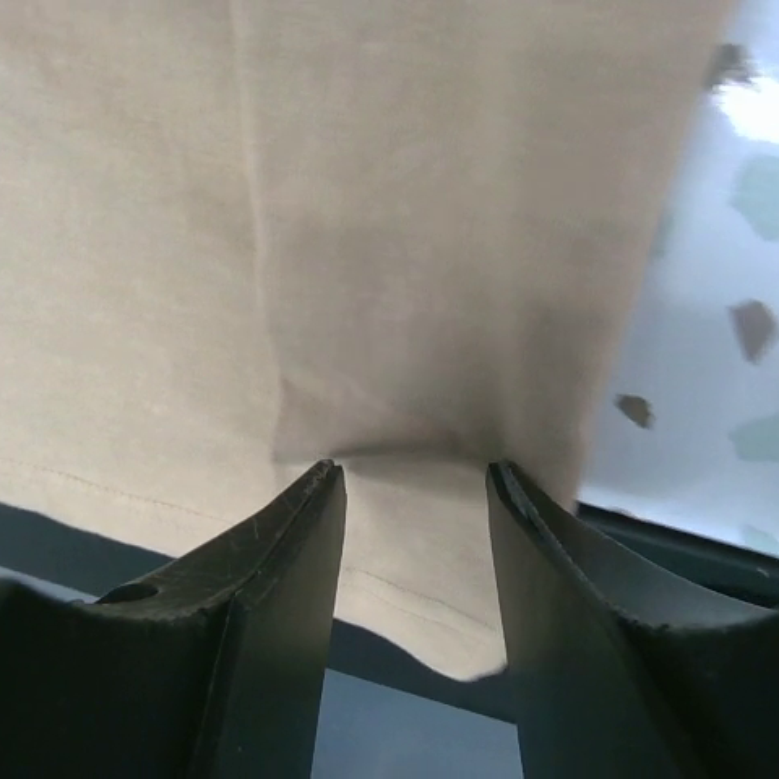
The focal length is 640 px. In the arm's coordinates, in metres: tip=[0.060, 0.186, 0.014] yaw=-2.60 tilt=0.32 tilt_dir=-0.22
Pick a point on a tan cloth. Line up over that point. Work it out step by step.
Tan cloth: pixel (197, 228)
Spot straight below the gripper: (417, 466)
Gap right in the image ≈ -0.047 m
Gap up in the image ≈ 0.054 m
Image right, in the arm's axes = (cos(yaw), sin(yaw)) = (cos(-2.60), sin(-2.60)) = (-0.857, -0.516)
Image up, in the arm's axes = (-sin(yaw), cos(yaw)) = (0.516, -0.857)
Move = gap right · image right + gap up · image up = -0.047 · (-0.857, -0.516) + 0.054 · (0.516, -0.857) = (0.068, -0.022) m
New position = tip + move = (0.060, 0.186) + (0.068, -0.022) = (0.128, 0.164) m
Distance to move = √(0.068² + (-0.022)²) = 0.071 m
Lined up before moving (within 0.02 m)? 0.071 ≥ 0.02, so no
